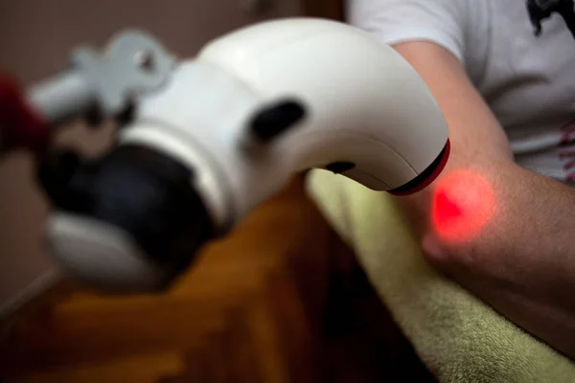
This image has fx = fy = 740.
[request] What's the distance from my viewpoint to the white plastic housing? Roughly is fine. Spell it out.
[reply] four hundred twenty-seven millimetres
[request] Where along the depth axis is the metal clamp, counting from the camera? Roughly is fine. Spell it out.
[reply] three hundred ninety-three millimetres
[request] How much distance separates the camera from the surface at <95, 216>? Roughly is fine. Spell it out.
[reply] three hundred sixty-five millimetres
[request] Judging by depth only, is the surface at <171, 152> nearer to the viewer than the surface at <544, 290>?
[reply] yes
